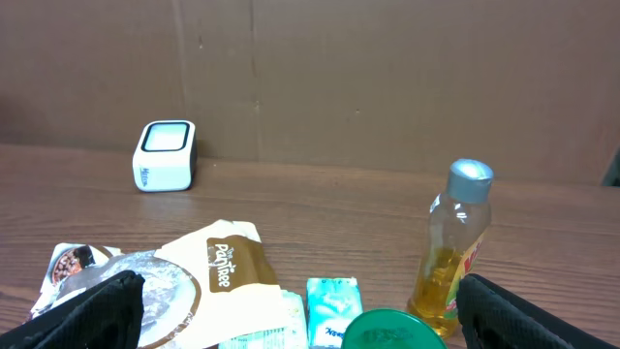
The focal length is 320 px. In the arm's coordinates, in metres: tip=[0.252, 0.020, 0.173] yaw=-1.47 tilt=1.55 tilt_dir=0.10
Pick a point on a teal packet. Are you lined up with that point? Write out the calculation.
Teal packet: pixel (334, 297)
Going straight down, the gripper lands: below the image
Offset right in the image ≈ 0.029 m
Offset up in the image ≈ 0.143 m
Image right, in the arm's axes = (cos(yaw), sin(yaw)) = (cos(-1.47), sin(-1.47)) = (0.101, -0.995)
Image up, in the arm's axes = (-sin(yaw), cos(yaw)) = (0.995, 0.101)
Move = offset right * image right + offset up * image up = 0.029 * (0.101, -0.995) + 0.143 * (0.995, 0.101) = (0.145, -0.014) m
New position = tip + move = (0.252, 0.020) + (0.145, -0.014) = (0.397, 0.006) m
Distance to move = sqrt(0.145^2 + (-0.014)^2) = 0.146 m
Lined up (within 0.02 m)? 0.146 >= 0.02, so no
